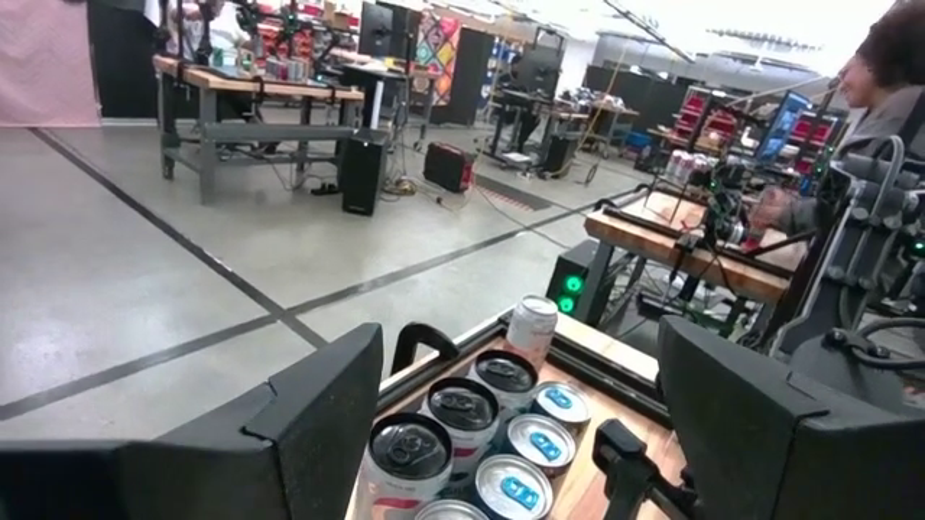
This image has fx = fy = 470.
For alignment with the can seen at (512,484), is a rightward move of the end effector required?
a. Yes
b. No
a
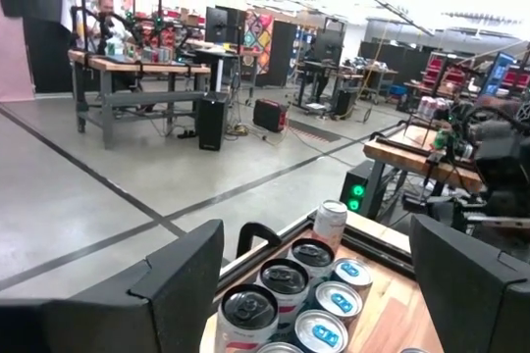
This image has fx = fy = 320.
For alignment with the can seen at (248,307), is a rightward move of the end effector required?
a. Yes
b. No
b
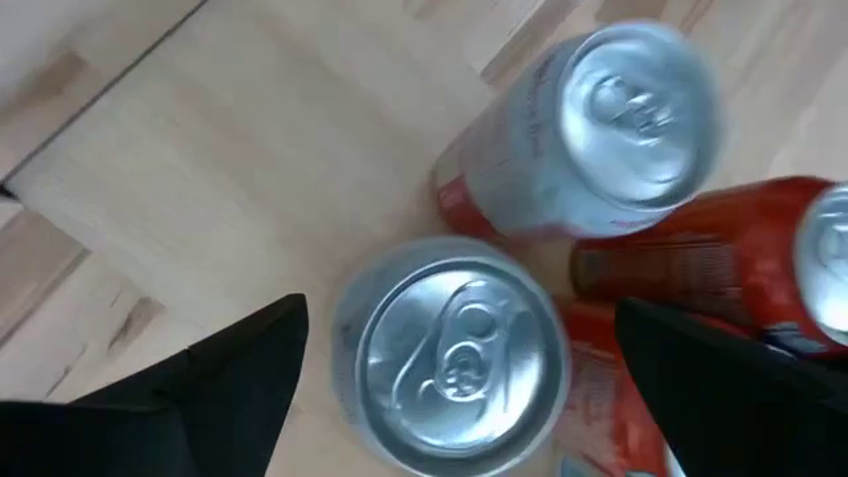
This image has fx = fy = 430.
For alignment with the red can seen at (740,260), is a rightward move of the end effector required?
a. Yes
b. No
a
